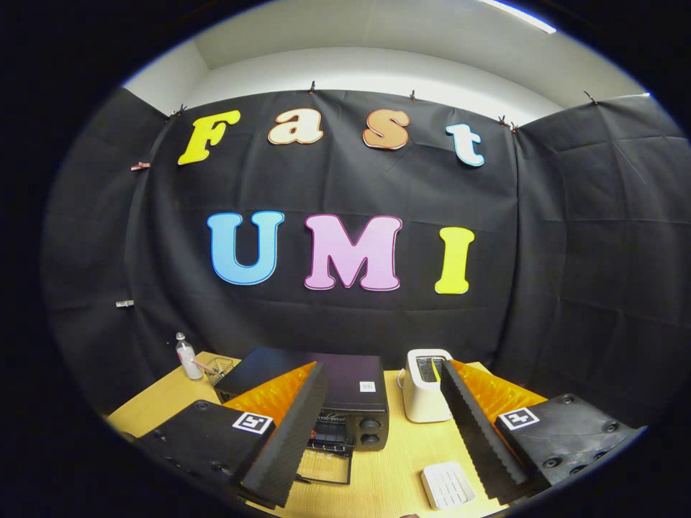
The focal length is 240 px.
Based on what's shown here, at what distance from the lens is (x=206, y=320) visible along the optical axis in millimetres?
839

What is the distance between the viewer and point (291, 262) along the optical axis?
2.820ft

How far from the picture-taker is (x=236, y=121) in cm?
83.0

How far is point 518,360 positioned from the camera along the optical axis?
802mm

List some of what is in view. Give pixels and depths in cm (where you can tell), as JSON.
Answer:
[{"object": "white toaster", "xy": [426, 385], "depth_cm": 41.9}, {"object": "small wire basket", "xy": [221, 368]}, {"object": "small white ridged block", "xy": [448, 485]}, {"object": "clear bottle", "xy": [187, 357]}, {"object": "toaster oven", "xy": [345, 403], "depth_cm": 33.1}]

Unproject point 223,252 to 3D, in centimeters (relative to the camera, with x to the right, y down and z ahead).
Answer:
(-48.6, -3.5, 84.6)

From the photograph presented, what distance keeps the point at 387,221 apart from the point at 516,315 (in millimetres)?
792

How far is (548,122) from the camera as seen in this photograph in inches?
25.40

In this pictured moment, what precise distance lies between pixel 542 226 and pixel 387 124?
34.65 inches

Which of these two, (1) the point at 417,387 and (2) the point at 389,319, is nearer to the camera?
(1) the point at 417,387

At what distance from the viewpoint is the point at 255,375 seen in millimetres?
411

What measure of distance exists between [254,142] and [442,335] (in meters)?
1.245

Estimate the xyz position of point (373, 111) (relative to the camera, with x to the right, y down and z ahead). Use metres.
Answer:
(0.092, -0.765, 0.862)

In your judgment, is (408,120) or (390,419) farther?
(408,120)

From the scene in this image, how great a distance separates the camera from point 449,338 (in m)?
0.886

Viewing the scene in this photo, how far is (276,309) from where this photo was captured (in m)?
0.858

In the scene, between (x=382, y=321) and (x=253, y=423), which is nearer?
(x=253, y=423)

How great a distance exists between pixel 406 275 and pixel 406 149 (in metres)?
0.612
